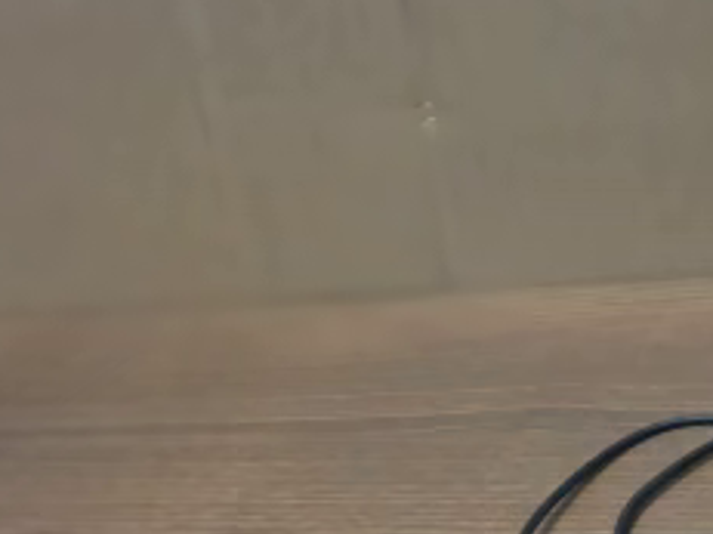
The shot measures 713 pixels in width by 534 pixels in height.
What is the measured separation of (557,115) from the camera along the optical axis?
1.970 feet

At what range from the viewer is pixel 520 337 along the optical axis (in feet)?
1.899

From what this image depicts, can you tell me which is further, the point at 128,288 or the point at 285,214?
the point at 128,288

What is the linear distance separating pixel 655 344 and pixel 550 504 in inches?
5.96

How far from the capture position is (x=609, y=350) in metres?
0.543

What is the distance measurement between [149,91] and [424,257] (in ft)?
0.681

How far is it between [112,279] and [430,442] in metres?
0.338

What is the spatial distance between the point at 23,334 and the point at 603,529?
1.572 feet

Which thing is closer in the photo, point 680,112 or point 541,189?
point 680,112

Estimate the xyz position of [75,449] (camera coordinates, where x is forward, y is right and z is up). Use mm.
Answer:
(569, -147, -99)

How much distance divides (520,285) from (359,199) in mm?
119

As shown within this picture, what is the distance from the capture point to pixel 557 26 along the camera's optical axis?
1.908 ft

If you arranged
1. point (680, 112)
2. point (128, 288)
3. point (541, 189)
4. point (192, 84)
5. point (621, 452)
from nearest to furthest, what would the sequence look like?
1. point (621, 452)
2. point (680, 112)
3. point (541, 189)
4. point (192, 84)
5. point (128, 288)

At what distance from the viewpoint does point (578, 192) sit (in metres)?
0.614

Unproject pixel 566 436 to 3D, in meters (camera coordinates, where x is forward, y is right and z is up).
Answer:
(0.473, 0.102, -0.082)

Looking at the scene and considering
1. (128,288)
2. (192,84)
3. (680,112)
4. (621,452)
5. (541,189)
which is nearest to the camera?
(621,452)

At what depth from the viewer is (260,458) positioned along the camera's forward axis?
1.690ft

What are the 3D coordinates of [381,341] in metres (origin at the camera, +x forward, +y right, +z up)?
(0.614, 0.018, -0.045)

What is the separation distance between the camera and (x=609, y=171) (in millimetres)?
602

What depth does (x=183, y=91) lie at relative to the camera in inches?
26.66

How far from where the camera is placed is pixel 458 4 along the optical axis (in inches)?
23.50

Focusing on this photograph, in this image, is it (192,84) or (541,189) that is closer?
(541,189)

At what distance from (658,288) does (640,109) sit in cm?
11.1
